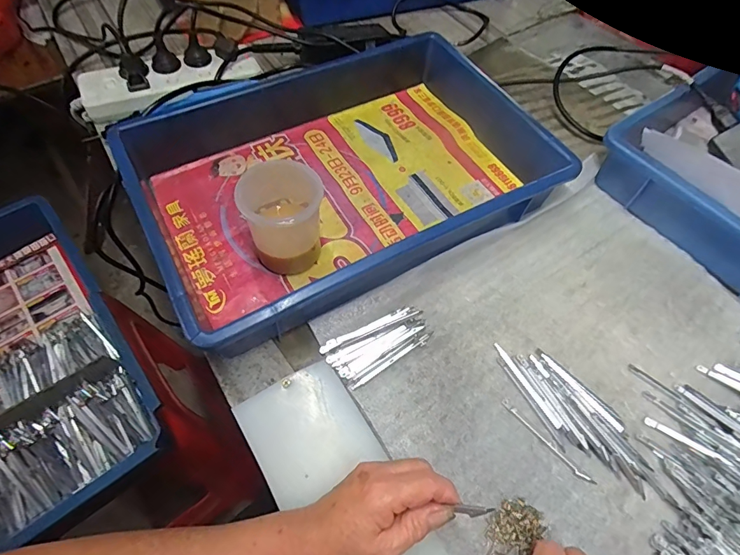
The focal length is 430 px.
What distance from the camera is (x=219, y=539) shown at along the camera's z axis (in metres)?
0.28

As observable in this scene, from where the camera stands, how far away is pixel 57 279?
23.48 inches

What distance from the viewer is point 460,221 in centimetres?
41.0

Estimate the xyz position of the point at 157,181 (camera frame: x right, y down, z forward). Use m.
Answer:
(-0.245, -0.111, 0.492)

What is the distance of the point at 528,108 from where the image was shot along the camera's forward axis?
59.8 cm

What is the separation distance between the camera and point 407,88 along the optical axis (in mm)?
593

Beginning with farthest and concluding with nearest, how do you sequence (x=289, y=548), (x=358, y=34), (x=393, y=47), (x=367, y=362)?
(x=358, y=34)
(x=393, y=47)
(x=367, y=362)
(x=289, y=548)

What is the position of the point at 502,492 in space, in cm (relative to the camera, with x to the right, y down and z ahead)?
(11.0, 17.7, 35.2)

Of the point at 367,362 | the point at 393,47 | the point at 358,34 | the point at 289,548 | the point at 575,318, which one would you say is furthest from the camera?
the point at 358,34

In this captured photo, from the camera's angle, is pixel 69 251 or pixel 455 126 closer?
pixel 455 126

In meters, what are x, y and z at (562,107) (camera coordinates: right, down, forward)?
(0.260, -0.229, 0.577)

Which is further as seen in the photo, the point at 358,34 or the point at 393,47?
the point at 358,34

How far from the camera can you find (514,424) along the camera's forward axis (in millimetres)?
382

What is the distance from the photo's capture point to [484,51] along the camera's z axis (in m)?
0.65

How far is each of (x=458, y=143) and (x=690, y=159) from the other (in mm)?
246

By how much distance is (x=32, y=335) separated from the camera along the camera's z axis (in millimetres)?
556

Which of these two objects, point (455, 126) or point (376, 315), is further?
point (455, 126)

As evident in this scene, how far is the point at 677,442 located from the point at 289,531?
0.34 m

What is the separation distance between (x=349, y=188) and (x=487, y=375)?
10.16 inches

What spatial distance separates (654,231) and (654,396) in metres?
0.20

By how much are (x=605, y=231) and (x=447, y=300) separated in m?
0.21

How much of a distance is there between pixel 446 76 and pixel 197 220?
0.37 metres

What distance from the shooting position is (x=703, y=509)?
341 mm
